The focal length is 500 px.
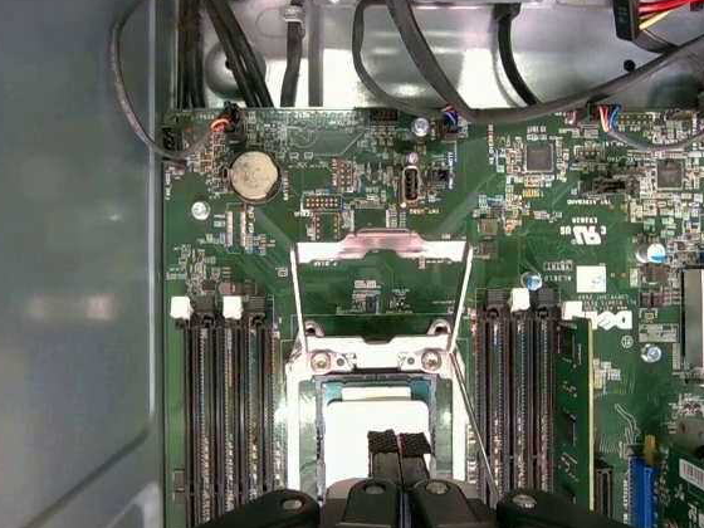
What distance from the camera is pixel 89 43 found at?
0.163 meters

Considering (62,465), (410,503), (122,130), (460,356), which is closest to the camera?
(410,503)

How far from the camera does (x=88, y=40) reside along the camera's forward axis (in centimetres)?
16.3

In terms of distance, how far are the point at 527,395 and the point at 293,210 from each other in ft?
0.418

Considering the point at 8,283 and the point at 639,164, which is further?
the point at 639,164

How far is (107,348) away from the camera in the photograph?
17.3 centimetres

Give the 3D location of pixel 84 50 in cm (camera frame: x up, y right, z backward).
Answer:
(6.9, -8.6, -16.0)

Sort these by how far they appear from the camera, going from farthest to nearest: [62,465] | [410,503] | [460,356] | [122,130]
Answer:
[460,356]
[122,130]
[62,465]
[410,503]

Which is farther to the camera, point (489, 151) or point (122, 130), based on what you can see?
point (489, 151)

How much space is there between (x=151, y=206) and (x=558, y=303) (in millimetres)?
174

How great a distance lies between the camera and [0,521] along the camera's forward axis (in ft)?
0.398

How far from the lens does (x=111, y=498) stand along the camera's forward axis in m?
0.173

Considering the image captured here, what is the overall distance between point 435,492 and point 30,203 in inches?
4.97

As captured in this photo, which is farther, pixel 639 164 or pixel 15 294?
pixel 639 164

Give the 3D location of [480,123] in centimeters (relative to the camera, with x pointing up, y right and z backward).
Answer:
(5.8, 5.3, -20.3)

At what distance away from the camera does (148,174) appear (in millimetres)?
209

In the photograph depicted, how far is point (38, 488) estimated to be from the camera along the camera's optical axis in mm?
135

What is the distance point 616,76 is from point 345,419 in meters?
0.199

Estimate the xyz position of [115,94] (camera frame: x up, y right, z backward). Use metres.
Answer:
(0.061, -0.085, -0.179)

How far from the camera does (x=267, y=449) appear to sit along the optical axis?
0.213m

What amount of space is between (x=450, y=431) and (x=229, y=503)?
9.9 centimetres

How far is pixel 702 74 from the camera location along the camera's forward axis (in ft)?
0.682

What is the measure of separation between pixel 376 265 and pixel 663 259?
126 mm
